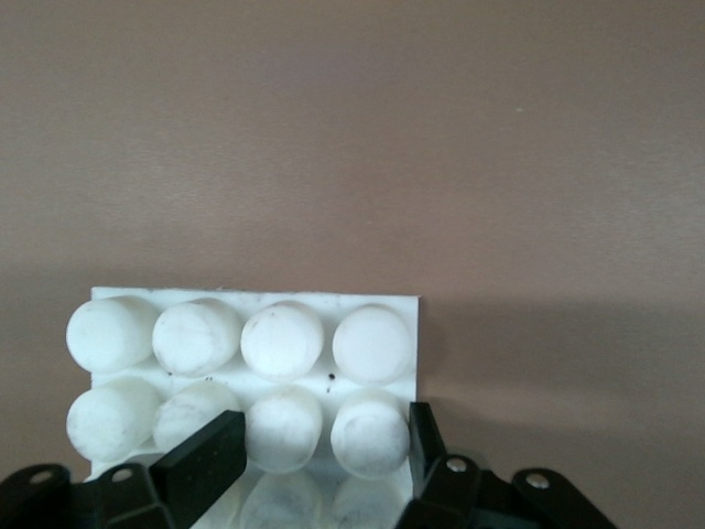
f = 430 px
Input: i need the depth for the spot at [386, 440]
In m, please. Just the number.
Output: 0.138
Input: What's the z-distance of the spot at [304, 484] from the camera? In m, please. Just the number.
Output: 0.146
Input: Next, the distance between the spot at [100, 282] and the spot at [268, 380]. In m, please. Just the number.
Output: 0.083
Input: When you look at this photo, can you tell me which of the two, the spot at [268, 380] or the spot at [100, 282], is positioned farther away from the camera that took it?
Output: spot at [100, 282]
